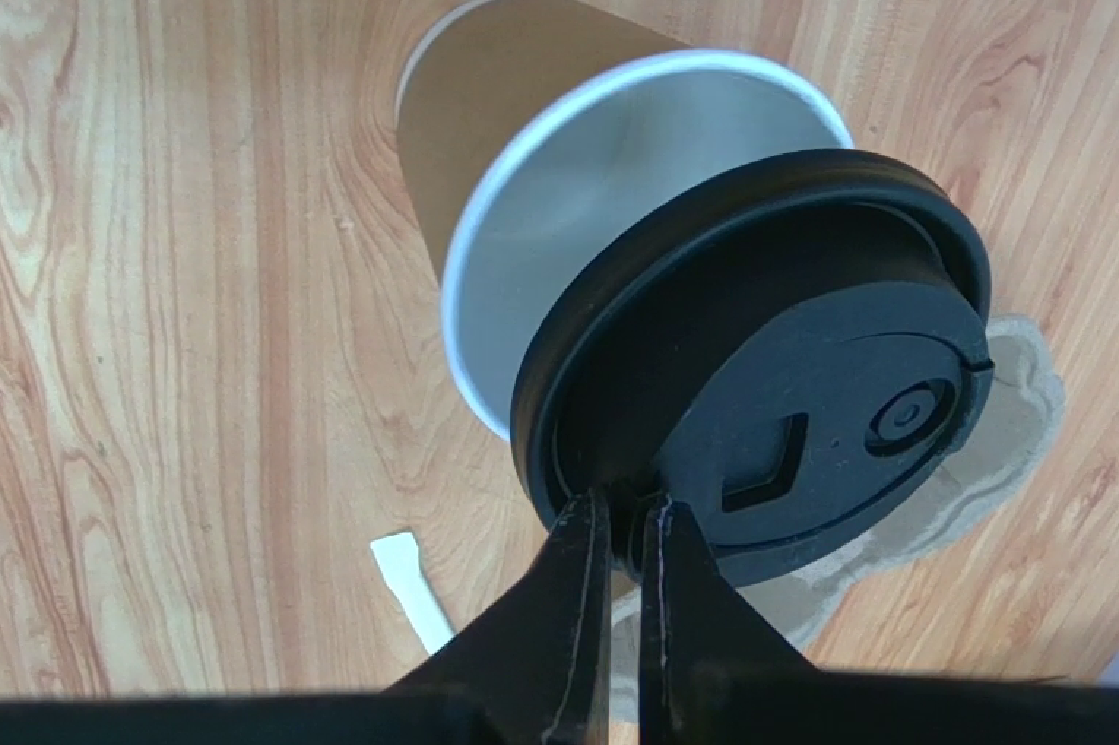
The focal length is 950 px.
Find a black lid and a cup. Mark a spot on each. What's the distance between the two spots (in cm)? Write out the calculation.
Black lid: pixel (754, 379), depth ≈ 13.8 cm
Cup: pixel (566, 116), depth ≈ 14.8 cm
Offset in the image plane ≈ 5.0 cm
Depth offset = 14.8 - 13.8 = 1.0 cm
Total distance = √(offset in the image plane² + depth offset²) = √(5.0² + 1.0²) = 5.1 cm
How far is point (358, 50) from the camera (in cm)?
22.0
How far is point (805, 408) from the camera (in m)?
0.15
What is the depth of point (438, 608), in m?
0.34
